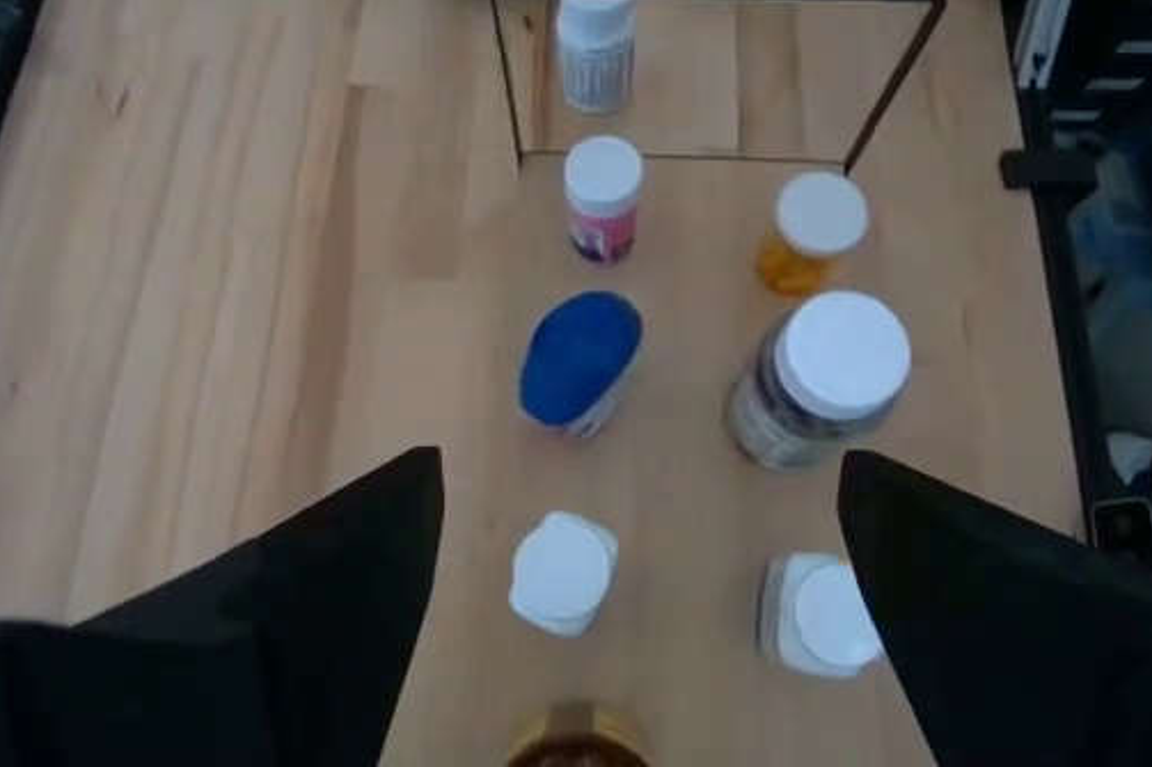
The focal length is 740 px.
1. Confirm or deny: the cap seen at <818, 204> is wider than 6 cm. True or false?
false
2. Which one is closer up, the cap seen at <818, 204> or the jar seen at <818, 388>? Tell me briefly.
The jar is closer.
3. Compute the depth of the white-capped bottle seen at <564, 564> in camera coordinates. Tell me briefly.
Close to 30.5 cm.
